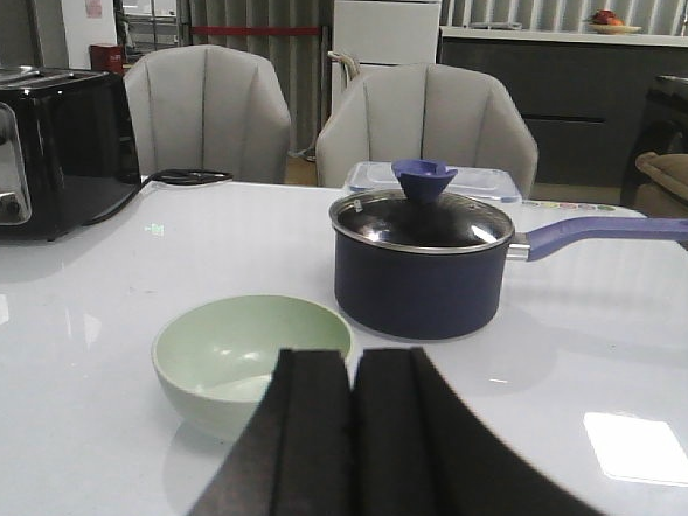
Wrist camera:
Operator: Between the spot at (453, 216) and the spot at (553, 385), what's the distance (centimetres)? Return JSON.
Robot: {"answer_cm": 17.0}
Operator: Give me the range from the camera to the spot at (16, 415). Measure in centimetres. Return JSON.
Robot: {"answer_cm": 40.5}
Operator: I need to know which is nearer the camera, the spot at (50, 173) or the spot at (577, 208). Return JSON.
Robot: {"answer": "spot at (50, 173)"}
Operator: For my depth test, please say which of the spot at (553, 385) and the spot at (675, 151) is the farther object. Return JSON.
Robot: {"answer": "spot at (675, 151)"}
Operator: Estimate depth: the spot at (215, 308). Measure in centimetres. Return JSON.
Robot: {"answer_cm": 45.2}
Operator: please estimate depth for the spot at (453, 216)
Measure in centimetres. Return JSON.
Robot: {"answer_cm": 53.6}
